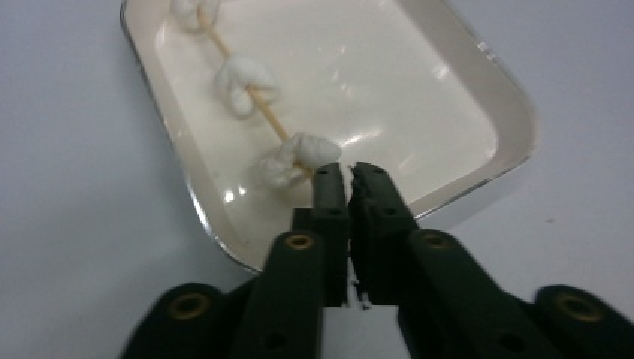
Of the shallow white rectangular tray seen at (479, 96) and the spot at (129, 190), the more distant from the viewpoint is the shallow white rectangular tray seen at (479, 96).
Of the thin wooden skewer seen at (257, 105) and the spot at (368, 241), the more distant from the viewpoint is the thin wooden skewer seen at (257, 105).
Of the spot at (199, 193) and the spot at (290, 32), the more distant from the viewpoint is the spot at (290, 32).
The camera is separated from the spot at (147, 62) by 13.6 centimetres.
